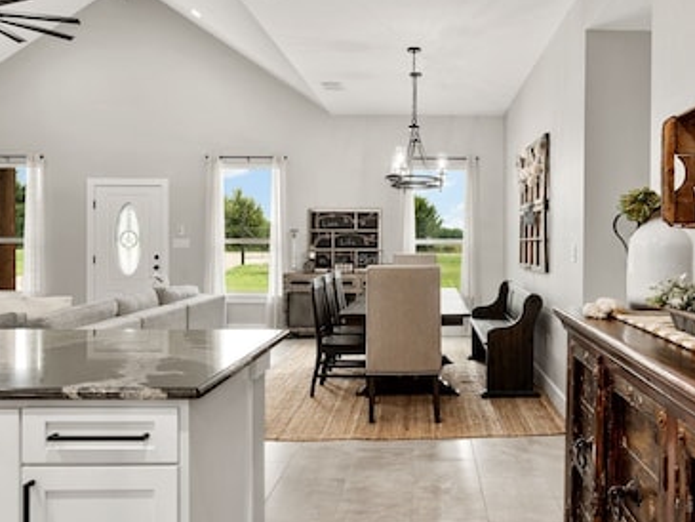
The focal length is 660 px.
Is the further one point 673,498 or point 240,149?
point 240,149

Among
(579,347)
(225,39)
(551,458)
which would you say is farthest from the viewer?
(225,39)

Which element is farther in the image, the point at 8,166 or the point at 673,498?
the point at 8,166

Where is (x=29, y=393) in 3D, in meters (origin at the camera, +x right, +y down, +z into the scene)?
(-0.82, 0.34, 1.88)

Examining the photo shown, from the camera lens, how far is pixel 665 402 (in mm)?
1275

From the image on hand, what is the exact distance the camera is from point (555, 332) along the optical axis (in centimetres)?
500

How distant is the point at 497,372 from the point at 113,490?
3830 millimetres

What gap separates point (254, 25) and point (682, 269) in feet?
17.1

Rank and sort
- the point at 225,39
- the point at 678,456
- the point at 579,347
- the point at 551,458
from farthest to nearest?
the point at 225,39, the point at 551,458, the point at 579,347, the point at 678,456

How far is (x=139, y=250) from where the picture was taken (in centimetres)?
908

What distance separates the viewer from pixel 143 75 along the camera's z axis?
29.8 feet

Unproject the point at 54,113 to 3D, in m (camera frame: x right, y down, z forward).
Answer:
(-3.78, -1.95, 9.27)

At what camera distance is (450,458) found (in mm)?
3870

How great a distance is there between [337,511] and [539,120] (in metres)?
3.97

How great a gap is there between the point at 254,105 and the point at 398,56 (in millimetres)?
3532

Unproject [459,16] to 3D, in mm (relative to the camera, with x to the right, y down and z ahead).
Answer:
(817, -1774, 4681)

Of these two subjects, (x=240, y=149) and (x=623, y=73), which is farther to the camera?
(x=240, y=149)

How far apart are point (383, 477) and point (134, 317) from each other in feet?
7.34

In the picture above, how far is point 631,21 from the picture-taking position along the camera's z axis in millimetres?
3759

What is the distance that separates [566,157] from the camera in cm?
465

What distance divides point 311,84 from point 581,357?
5.68m

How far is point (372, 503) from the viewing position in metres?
3.29

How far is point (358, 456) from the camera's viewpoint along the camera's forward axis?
156 inches
